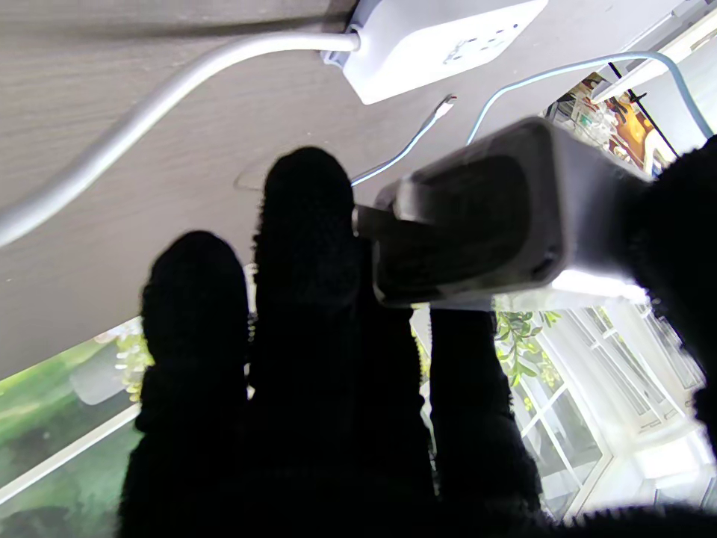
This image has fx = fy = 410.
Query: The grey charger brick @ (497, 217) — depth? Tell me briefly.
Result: From where the picture was taken, the grey charger brick @ (497, 217) is about 71 mm away.
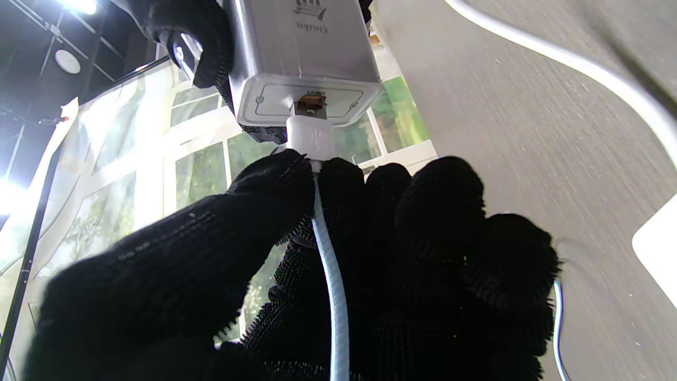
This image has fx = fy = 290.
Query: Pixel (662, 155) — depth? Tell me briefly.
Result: From where the picture was taken, pixel (662, 155) is about 118 mm away.
